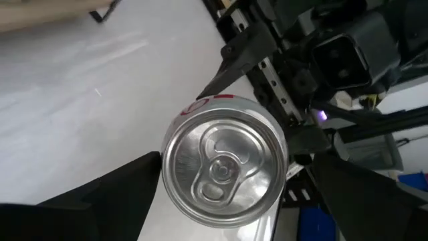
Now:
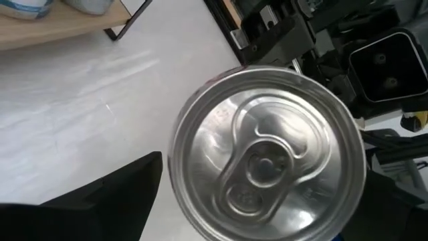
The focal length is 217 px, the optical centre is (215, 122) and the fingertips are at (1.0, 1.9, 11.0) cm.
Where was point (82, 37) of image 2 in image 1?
[67, 19]
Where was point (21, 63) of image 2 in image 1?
[9, 45]
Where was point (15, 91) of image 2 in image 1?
[7, 73]
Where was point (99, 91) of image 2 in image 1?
[88, 73]
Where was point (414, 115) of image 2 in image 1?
[367, 97]
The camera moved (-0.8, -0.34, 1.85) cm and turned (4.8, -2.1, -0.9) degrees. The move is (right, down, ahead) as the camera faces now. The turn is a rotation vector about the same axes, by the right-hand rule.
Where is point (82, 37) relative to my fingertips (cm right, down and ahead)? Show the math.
Same point in image 1: (67, 19)
Lens distortion: small
Without the rotation = (67, 19) rotated by (-4.8, 2.1, 0.9) degrees = (85, 40)
Disparity in x = 85 - 82 = 3 px, too small to triangulate
Depth ≈ 26.0 cm
Right of the camera ≈ -16.2 cm
Down from the camera ≈ -10.3 cm
Offset = (right, down, depth) - fingertips = (-16.2, -10.3, 26.0) - (1.0, 1.9, 11.0) = (-17.2, -12.2, 15.0) cm
Between the fingers? no
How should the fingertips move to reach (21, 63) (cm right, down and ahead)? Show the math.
Same point in image 1: (9, 45)
Lens distortion: small
Without the rotation = (9, 45) rotated by (-4.8, 2.1, 0.9) degrees = (30, 64)
Disparity in x = 30 - 21 = 9 px, too small to triangulate
Depth ≈ 20.4 cm
Right of the camera ≈ -18.6 cm
Down from the camera ≈ -5.6 cm
Offset = (right, down, depth) - fingertips = (-18.6, -5.6, 20.4) - (1.0, 1.9, 11.0) = (-19.6, -7.5, 9.4) cm
Between the fingers? no
